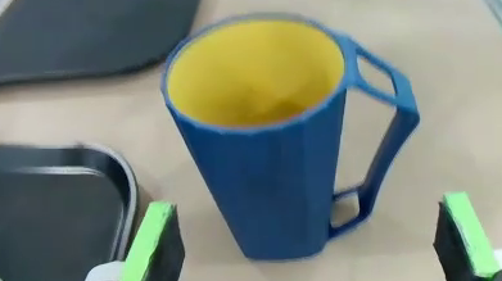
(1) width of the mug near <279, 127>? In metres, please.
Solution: 0.098 meters
